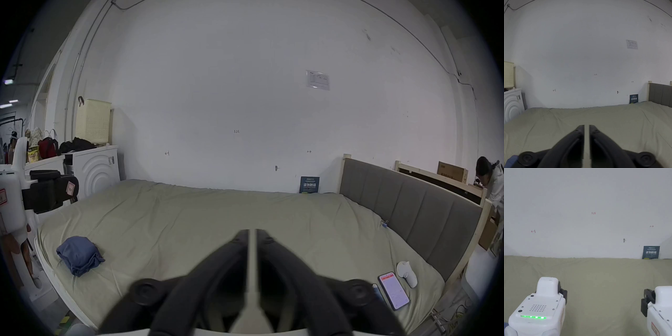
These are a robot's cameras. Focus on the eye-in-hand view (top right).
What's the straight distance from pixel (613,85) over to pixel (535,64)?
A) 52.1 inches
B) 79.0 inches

A

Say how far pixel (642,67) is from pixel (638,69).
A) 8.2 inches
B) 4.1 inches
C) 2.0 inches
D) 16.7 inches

B

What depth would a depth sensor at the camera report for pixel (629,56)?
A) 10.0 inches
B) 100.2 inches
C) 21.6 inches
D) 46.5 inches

D

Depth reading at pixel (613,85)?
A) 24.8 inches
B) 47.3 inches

B

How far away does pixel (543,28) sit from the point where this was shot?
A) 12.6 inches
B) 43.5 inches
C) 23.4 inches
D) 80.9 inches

B

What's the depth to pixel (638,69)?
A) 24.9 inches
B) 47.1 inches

B

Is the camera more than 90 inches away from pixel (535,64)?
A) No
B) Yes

A

